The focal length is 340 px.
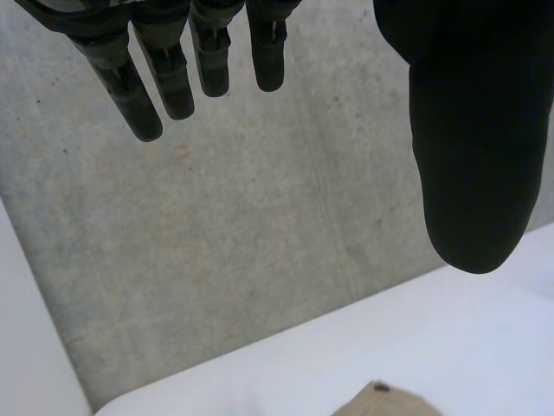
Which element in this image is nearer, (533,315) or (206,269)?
(533,315)

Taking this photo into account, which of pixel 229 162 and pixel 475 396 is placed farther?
pixel 229 162

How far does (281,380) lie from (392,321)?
22.5cm

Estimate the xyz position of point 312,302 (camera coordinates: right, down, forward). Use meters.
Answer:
(0.075, 0.195, 0.725)

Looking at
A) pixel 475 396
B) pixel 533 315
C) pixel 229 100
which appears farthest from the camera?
pixel 229 100

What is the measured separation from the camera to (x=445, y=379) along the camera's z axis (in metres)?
0.444

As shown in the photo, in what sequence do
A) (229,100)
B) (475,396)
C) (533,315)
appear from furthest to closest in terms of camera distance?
(229,100), (533,315), (475,396)

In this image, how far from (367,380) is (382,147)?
1.502 feet

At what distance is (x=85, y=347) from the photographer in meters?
0.642

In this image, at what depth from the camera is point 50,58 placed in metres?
0.588

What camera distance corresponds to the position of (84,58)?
59.7 cm

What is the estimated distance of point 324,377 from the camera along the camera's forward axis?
0.525 metres

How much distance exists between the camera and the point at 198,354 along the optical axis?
2.247ft

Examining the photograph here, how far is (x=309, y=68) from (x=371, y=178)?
0.262 m

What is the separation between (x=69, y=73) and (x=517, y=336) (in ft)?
2.729

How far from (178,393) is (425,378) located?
41.7 centimetres

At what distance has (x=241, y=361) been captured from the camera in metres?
0.645

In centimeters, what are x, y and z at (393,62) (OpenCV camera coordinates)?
(24.5, -31.4, 71.6)

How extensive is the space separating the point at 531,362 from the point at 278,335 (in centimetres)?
42.6

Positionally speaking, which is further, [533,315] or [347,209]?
[347,209]

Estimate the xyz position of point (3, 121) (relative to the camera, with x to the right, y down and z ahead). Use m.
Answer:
(-0.475, -0.154, 0.582)

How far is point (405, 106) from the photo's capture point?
2.402 feet

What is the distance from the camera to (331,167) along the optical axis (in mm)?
708
